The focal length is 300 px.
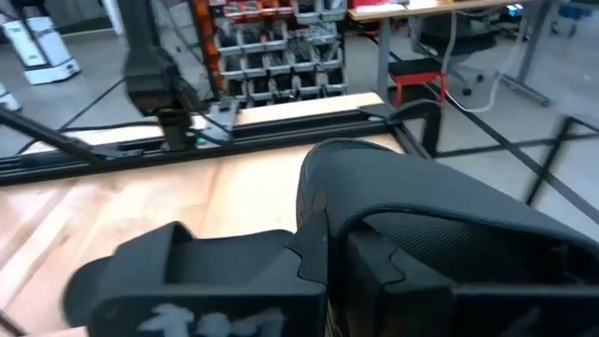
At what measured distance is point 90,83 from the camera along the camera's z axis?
394.8 centimetres

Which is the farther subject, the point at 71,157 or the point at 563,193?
the point at 563,193

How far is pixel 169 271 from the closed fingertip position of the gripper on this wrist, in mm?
225

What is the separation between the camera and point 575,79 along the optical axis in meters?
2.620

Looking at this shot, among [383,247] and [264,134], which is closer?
[383,247]

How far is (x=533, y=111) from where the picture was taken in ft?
7.409

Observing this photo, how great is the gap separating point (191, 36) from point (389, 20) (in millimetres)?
1548

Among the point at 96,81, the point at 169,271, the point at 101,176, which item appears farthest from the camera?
the point at 96,81

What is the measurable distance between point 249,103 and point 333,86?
621 mm

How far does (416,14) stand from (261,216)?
2034 mm

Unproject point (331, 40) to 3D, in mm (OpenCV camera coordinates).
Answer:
(203, -857, 1968)

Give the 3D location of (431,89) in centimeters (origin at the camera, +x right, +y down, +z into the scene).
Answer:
(108.4, -67.9, 247.9)

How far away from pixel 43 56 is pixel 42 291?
519.5 centimetres

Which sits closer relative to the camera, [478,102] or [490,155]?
[490,155]

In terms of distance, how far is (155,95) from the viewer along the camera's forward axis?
17.46 inches

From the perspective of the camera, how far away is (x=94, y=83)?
12.894 feet

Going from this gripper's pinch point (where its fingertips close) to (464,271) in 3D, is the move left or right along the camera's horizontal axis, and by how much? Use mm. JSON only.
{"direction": "right", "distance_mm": 56}

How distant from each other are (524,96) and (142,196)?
9.739 feet

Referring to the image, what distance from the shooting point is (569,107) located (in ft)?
7.377

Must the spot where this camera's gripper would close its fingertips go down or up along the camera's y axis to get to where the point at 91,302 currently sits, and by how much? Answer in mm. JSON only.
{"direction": "down", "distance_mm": 106}

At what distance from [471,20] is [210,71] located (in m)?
2.249

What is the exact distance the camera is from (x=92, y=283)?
0.299 m

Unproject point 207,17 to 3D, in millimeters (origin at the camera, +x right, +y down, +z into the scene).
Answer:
(-697, -1149, 2228)

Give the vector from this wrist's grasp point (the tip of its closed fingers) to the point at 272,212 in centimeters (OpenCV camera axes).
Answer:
(-4.7, 3.5, 29.0)

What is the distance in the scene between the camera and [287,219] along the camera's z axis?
38.5cm

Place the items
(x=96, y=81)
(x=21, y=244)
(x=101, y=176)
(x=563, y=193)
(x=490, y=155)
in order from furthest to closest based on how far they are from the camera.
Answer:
(x=96, y=81) → (x=490, y=155) → (x=563, y=193) → (x=101, y=176) → (x=21, y=244)

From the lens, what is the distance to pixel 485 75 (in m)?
2.844
